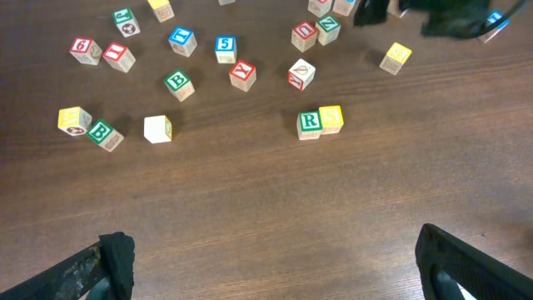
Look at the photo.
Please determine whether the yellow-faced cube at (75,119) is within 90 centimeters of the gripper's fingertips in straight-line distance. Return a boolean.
True
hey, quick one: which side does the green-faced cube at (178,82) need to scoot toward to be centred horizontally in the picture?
Right
